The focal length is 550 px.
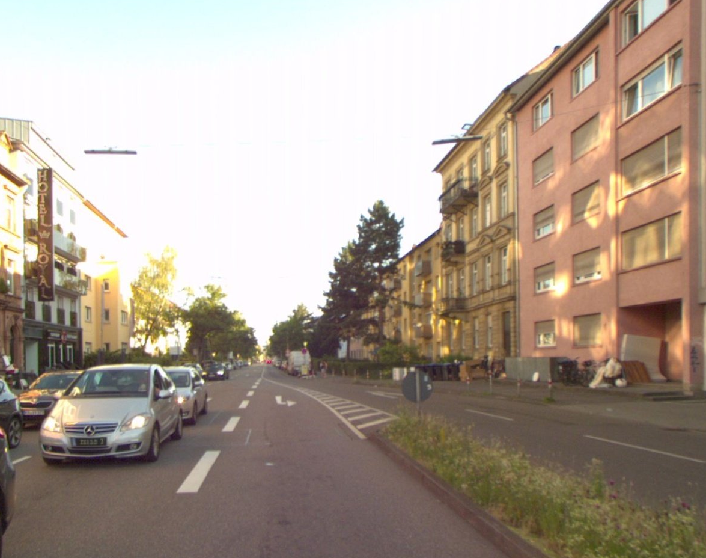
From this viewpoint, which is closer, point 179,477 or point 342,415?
point 179,477

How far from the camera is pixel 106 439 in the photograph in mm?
7381

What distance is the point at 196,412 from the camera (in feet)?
43.7

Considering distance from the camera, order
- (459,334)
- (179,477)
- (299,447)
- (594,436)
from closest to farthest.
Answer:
(179,477) → (299,447) → (594,436) → (459,334)

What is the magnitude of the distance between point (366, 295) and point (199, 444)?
4048 cm

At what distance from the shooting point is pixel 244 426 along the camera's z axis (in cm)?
1341

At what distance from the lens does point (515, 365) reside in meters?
30.9

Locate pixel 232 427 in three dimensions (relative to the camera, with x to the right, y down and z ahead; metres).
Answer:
(-3.07, 3.73, 13.10)

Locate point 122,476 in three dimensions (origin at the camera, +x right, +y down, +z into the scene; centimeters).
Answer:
(-345, 293, 745)

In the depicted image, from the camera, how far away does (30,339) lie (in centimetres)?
3264

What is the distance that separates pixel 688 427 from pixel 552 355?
49.1ft

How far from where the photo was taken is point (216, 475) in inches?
298

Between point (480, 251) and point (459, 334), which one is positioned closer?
point (480, 251)

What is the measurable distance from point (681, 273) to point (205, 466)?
1833 centimetres

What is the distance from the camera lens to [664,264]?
21.2m

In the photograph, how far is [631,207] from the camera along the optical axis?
2344 cm

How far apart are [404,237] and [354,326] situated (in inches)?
337

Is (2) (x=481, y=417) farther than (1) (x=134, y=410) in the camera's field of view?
Yes

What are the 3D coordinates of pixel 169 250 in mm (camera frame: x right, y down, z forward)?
(-19022, -2875, 54977)

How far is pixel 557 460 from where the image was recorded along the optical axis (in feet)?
30.6

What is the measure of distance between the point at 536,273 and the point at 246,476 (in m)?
26.4

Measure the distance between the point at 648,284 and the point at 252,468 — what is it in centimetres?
1874

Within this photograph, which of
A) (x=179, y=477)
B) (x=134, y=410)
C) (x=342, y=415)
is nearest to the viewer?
(x=179, y=477)
